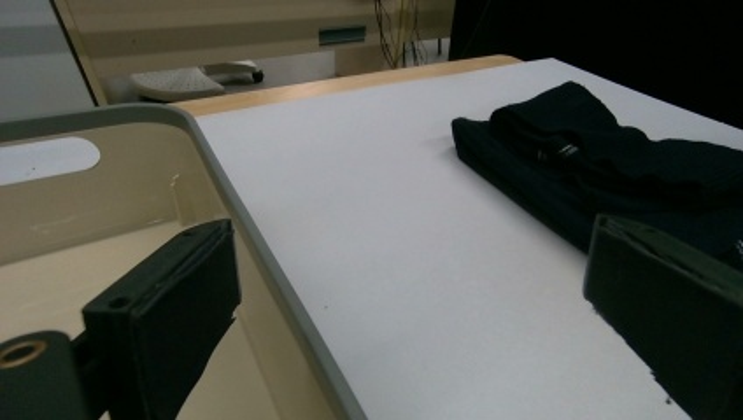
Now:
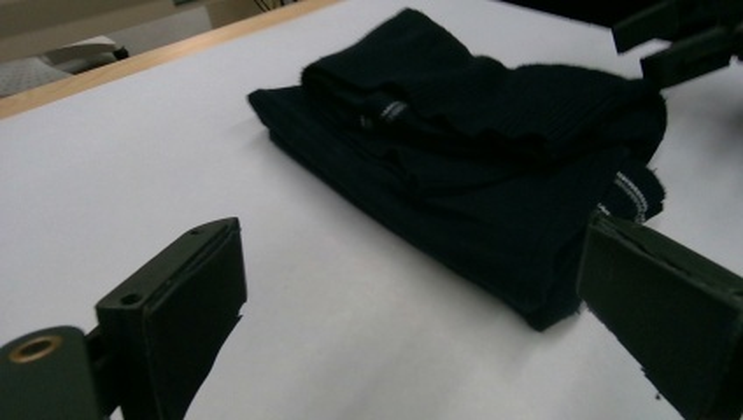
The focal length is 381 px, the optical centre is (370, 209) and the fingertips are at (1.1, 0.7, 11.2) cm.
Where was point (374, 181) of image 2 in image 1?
[554, 194]
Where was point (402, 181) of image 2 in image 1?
[579, 197]
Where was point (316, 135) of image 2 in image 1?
[506, 156]
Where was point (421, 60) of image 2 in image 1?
[584, 120]
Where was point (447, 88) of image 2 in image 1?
[609, 143]
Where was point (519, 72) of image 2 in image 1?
[664, 144]
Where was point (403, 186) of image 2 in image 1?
[581, 200]
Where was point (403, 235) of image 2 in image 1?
[573, 235]
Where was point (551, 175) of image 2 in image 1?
[698, 214]
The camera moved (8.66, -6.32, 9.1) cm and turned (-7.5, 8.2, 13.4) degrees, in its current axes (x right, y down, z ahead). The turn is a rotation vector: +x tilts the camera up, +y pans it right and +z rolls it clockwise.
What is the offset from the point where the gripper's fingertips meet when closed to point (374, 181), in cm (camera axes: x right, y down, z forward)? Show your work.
Same point in image 1: (554, 194)
Lens distortion: small
Without the rotation = (554, 194) rotated by (7.5, -8.2, -13.4) degrees = (480, 111)
Disparity in x = 480 − 374 = 106 px
Pixels from centre = 480 − 370 = 110 px
Depth = (focal length × move right − pixels from centre × move ahead) / disparity = (381 × 8.66 − 110 × 9.1) / 106 = (3299.46 − 1001) / 106 = 2298.46 / 106 = 21.7 cm
Right of the camera = (x − centre x) × depth / focal length = (374 − 370) × 21.7 / 381 = 0.2 cm
Down from the camera = (y − centre y) × depth / focal length = (181 − 209) × 21.7 / 381 = -1.6 cm
From the fingertips = (right, down, depth) − fingertips = (0.2, -1.6, 21.7) − (1.1, 0.7, 11.2) = (-0.9, -2.3, 10.5) cm
Between the fingers? no
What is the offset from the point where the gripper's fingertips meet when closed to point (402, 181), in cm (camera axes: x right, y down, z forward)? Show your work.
Same point in image 1: (579, 197)
Lens distortion: small
Without the rotation = (579, 197) rotated by (7.5, -8.2, -13.4) degrees = (503, 109)
Disparity in x = 503 − 402 = 101 px
Pixels from centre = 503 − 370 = 133 px
Depth = (focal length × move right − pixels from centre × move ahead) / disparity = (381 × 8.66 − 133 × 9.1) / 101 = (3299.46 − 1210.3) / 101 = 2089.16 / 101 = 20.7 cm
Right of the camera = (x − centre x) × depth / focal length = (402 − 370) × 20.7 / 381 = 1.7 cm
Down from the camera = (y − centre y) × depth / focal length = (181 − 209) × 20.7 / 381 = -1.5 cm
From the fingertips = (right, down, depth) − fingertips = (1.7, -1.5, 20.7) − (1.1, 0.7, 11.2) = (0.6, -2.2, 9.5) cm
Between the fingers? no
